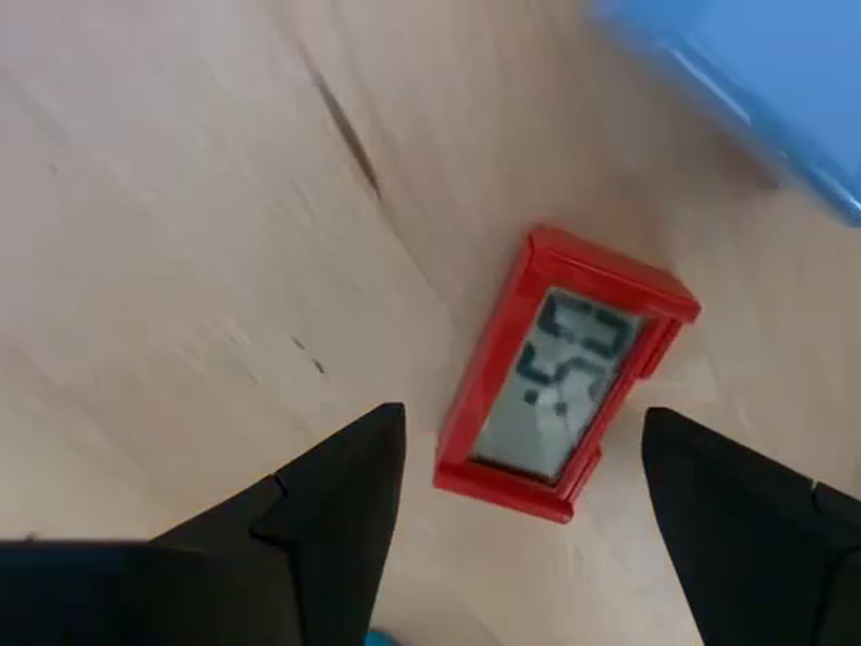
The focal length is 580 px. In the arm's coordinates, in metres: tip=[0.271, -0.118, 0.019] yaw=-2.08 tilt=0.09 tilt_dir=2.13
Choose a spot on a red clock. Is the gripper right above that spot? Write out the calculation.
Red clock: pixel (565, 375)
Going straight down, the gripper lands at: (518, 380)
Gap right in the picture ≈ 0.010 m
Gap up in the picture ≈ 0.001 m
Picture right, in the arm's axes = (cos(yaw), sin(yaw)) = (cos(-2.08), sin(-2.08)) = (-0.487, -0.873)
Picture up, in the arm's axes = (-sin(yaw), cos(yaw)) = (0.873, -0.487)
Move = gap right * picture right + gap up * picture up = 0.010 * (-0.487, -0.873) + 0.001 * (0.873, -0.487) = (-0.004, -0.009) m
New position = tip + move = (0.271, -0.118) + (-0.004, -0.009) = (0.267, -0.127) m
Length of the move = sqrt((-0.004)^2 + (-0.009)^2) = 0.010 m
Lined up (within 0.02 m)? 0.010 < 0.02, so yes
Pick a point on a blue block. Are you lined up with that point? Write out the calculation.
Blue block: pixel (804, 81)
Going straight down, the gripper lands at: (518, 380)
Gap right in the picture ≈ 0.041 m
Gap up in the picture ≈ 0.060 m
Picture right, in the arm's axes = (cos(yaw), sin(yaw)) = (cos(-2.08), sin(-2.08)) = (-0.487, -0.873)
Picture up, in the arm's axes = (-sin(yaw), cos(yaw)) = (0.873, -0.487)
Move = gap right * picture right + gap up * picture up = 0.041 * (-0.487, -0.873) + 0.060 * (0.873, -0.487) = (0.032, -0.065) m
New position = tip + move = (0.271, -0.118) + (0.032, -0.065) = (0.303, -0.183) m
Length of the move = sqrt(0.032^2 + (-0.065)^2) = 0.072 m
Lined up (within 0.02 m)? 0.072 >= 0.02, so no
